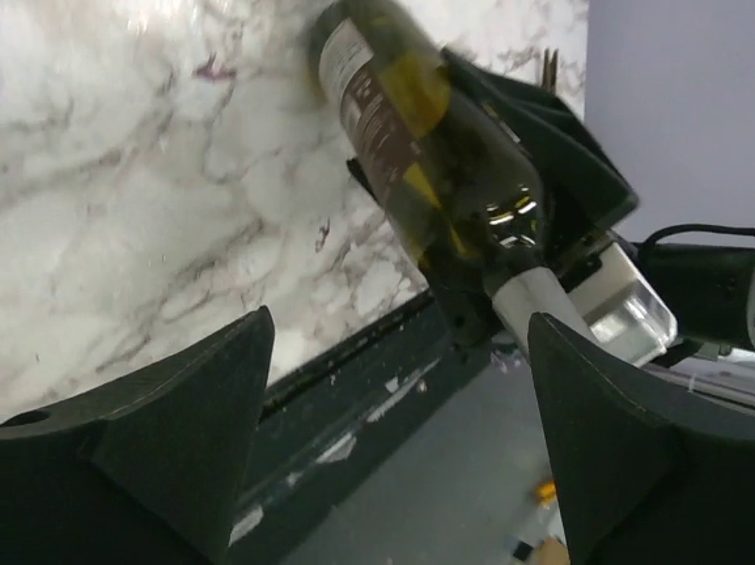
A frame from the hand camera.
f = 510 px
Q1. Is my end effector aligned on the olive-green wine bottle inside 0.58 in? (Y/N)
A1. N.

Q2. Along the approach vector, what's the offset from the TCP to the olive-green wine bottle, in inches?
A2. 3.3 in.

